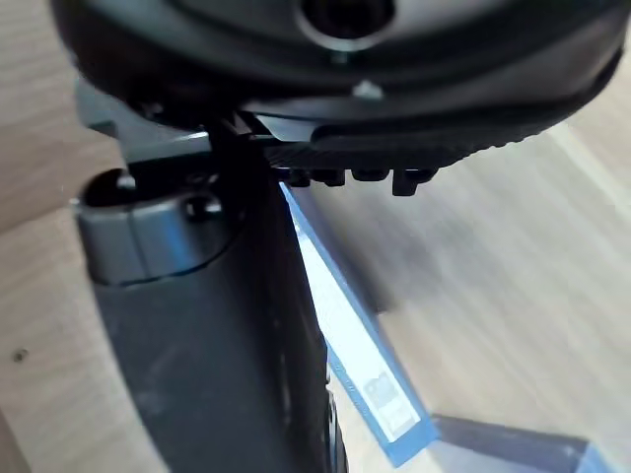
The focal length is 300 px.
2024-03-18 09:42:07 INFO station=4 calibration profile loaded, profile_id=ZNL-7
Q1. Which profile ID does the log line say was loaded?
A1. The loaded profile ID was ZNL-7.

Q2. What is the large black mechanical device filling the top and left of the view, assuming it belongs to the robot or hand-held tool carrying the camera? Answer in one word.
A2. Gripper

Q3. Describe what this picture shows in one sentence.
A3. A close-up view past black gripper hardware shows a long blue-edged object with a pale face and part of another blue-edged item on a light wood-grain surface.

Q4. Please compute the straight-line distance between point (41,428) and point (548,448). Measure in inches.
A4. They're about 18 inches apart.

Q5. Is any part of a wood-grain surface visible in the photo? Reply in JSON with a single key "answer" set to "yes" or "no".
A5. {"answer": "yes"}

